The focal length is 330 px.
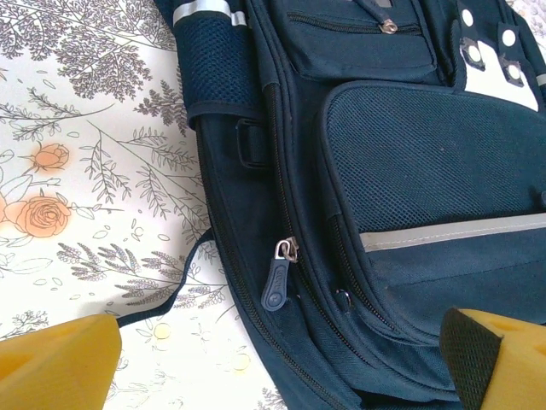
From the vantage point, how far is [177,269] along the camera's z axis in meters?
0.228

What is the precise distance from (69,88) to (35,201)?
3.22 inches

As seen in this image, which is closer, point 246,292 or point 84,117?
point 246,292

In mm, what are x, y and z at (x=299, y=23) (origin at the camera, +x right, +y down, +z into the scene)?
(15, -120, 217)

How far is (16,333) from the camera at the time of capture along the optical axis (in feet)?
0.622

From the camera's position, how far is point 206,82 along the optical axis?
211 millimetres

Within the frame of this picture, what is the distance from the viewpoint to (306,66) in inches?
8.23

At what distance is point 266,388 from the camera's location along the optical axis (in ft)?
0.755

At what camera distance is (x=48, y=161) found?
8.42 inches

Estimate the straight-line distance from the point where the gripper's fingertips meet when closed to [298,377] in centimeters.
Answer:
11.5

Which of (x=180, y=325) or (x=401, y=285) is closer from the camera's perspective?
(x=401, y=285)

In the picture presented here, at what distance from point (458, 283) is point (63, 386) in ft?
0.595

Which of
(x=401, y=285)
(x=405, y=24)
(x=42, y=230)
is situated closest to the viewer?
(x=401, y=285)

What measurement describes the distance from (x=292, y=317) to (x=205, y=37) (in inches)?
7.28

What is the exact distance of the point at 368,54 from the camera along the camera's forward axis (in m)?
0.227

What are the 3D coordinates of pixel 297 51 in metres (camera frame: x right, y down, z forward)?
(0.013, -0.097, 0.209)

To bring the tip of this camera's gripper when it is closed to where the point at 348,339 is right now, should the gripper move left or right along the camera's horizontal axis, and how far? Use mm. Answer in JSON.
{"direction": "right", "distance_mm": 35}

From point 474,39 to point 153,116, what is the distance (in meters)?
0.266

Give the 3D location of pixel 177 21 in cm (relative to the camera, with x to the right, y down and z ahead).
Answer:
(-6.8, -12.6, 22.5)

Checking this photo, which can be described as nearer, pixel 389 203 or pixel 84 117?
pixel 389 203

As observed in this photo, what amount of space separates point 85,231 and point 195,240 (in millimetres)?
70

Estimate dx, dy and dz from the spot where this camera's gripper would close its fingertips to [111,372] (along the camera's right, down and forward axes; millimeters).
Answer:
(-47, 11, -4)

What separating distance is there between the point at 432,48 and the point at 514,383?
0.249 meters

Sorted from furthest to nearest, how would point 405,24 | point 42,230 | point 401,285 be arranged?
1. point 405,24
2. point 42,230
3. point 401,285

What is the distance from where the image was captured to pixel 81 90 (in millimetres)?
231

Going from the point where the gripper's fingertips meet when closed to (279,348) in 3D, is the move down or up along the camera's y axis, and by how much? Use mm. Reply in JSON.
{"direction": "down", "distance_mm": 45}

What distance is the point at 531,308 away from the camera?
19.0 cm
